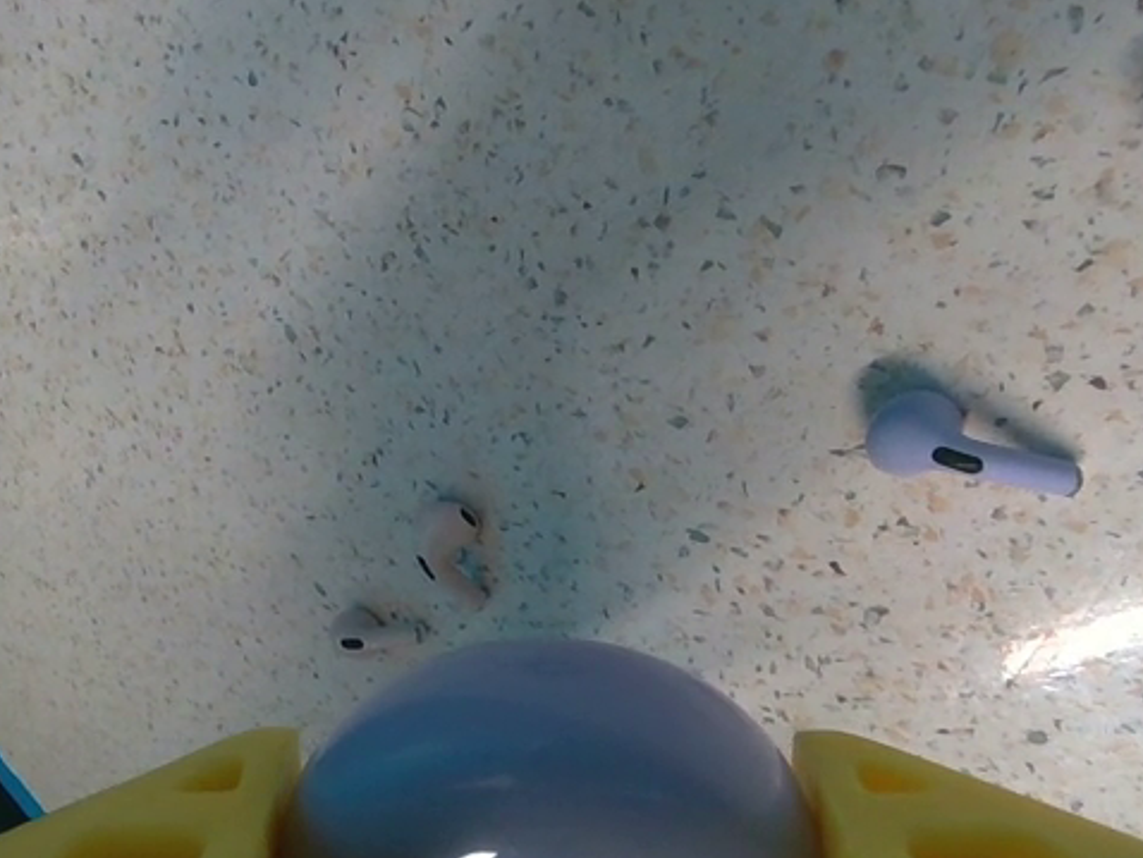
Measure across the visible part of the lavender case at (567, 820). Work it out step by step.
Physical size ~ 4.1 cm
Edge pixels: (292, 820), (809, 820)
Size in pixels = 809 - 292 = 517 px
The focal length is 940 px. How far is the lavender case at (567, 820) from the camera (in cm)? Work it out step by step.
Depth = focal length * physical size / size in pixels = 940 * 4.1 / 517 = 7.5 cm
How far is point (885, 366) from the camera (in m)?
0.162
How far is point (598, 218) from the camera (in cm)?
18.0
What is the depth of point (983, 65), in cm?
13.5
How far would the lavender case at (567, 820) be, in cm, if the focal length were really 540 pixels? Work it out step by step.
Depth = focal length * physical size / size in pixels = 540 * 4.1 / 517 = 4.3 cm
